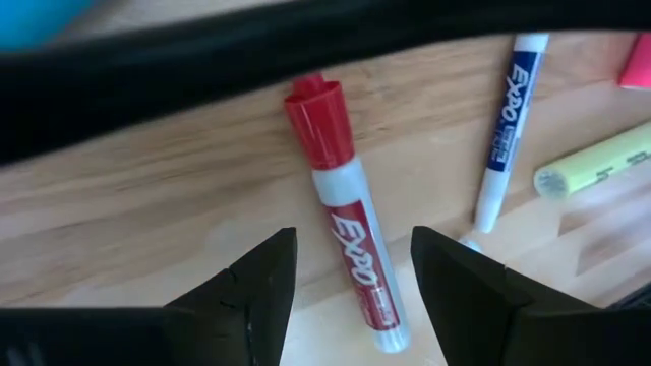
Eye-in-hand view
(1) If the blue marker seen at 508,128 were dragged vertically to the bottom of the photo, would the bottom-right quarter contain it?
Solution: yes
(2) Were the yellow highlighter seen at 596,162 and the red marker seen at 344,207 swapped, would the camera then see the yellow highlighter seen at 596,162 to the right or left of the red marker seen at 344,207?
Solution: left
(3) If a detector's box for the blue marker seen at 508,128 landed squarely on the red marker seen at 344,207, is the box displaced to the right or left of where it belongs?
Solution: left
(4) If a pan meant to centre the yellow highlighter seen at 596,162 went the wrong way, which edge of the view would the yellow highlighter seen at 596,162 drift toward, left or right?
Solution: right
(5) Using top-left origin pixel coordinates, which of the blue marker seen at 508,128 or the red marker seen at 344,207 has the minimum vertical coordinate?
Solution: the blue marker
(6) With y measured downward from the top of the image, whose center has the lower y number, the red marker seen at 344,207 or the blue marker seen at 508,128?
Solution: the blue marker
